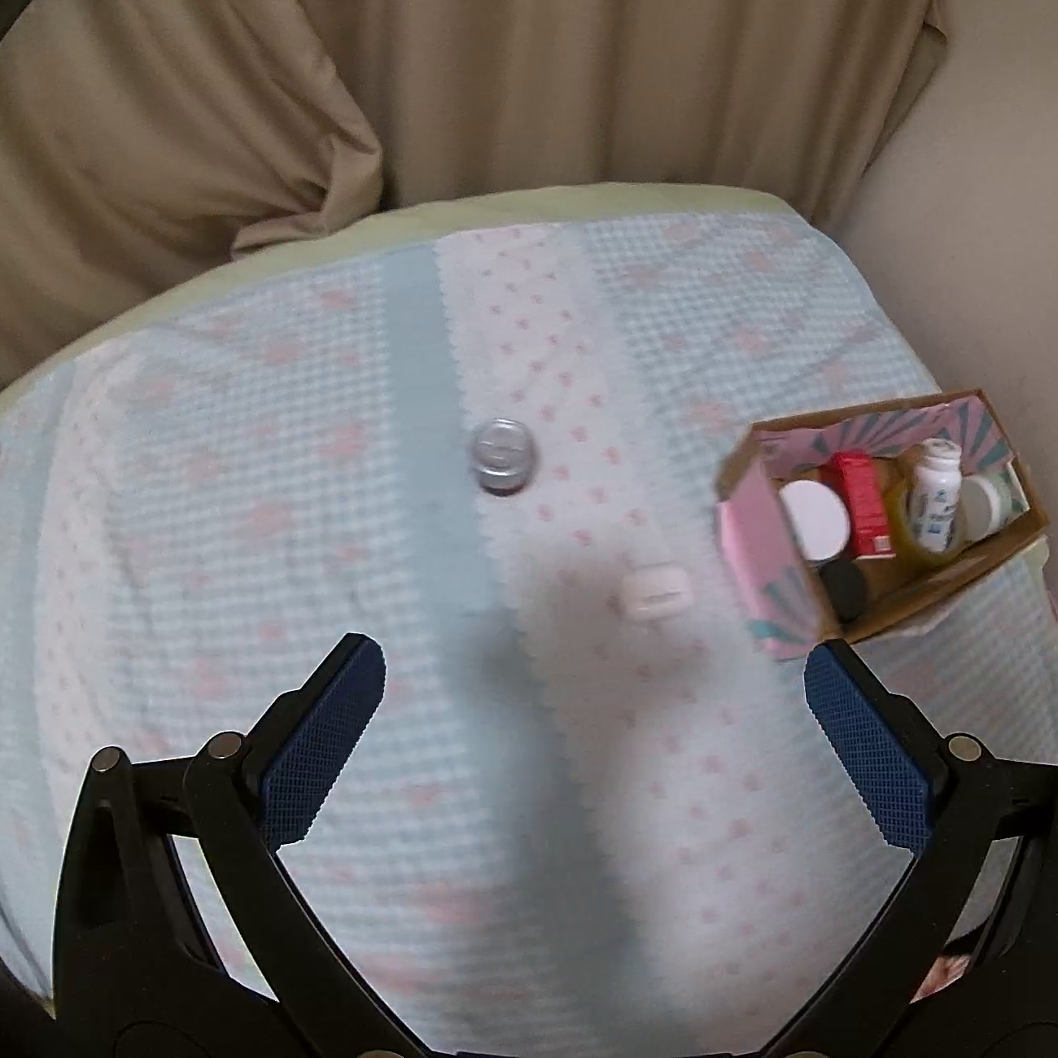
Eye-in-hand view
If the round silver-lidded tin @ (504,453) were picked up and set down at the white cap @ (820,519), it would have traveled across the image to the right.
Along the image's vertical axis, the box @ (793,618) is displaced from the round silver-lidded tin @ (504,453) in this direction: down.
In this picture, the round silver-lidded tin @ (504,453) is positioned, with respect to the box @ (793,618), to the left.
